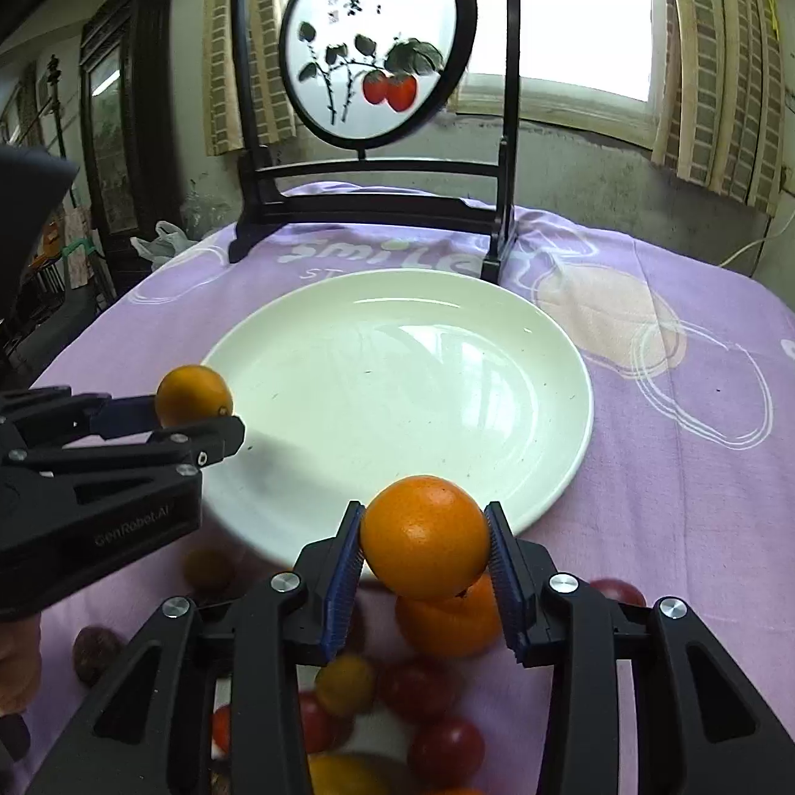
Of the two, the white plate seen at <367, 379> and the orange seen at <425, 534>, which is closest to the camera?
The orange
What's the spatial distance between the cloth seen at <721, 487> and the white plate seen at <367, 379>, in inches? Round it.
10 inches
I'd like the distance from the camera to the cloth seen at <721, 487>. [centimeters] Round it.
19 centimeters
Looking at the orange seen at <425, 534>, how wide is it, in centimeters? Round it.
3 centimeters
